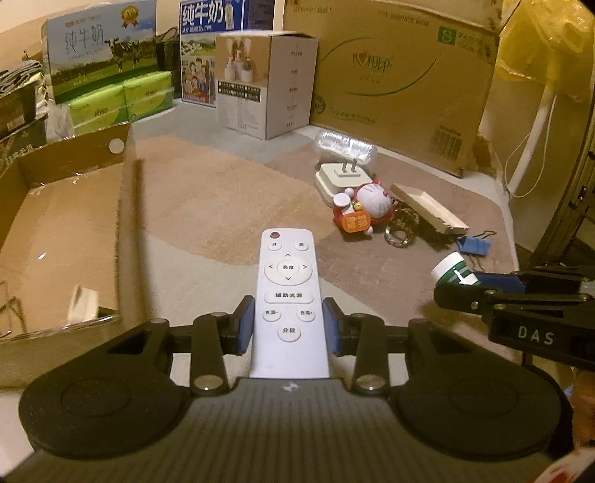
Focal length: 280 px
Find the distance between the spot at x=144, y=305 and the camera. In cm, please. 19.5
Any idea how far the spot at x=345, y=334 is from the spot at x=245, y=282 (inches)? 5.5
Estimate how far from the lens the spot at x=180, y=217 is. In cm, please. 27.9
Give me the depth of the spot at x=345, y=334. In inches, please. 3.9
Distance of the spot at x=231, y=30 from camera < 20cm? No
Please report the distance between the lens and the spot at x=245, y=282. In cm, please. 22.5
